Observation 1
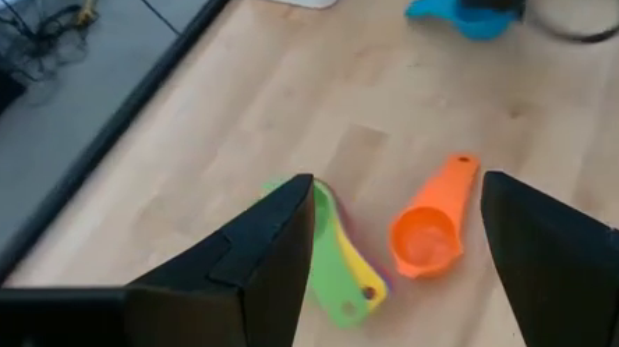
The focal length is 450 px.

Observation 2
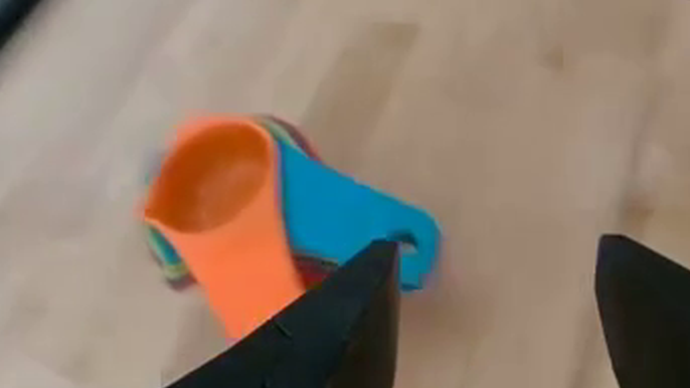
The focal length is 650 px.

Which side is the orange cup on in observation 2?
left
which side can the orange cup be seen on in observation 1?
right
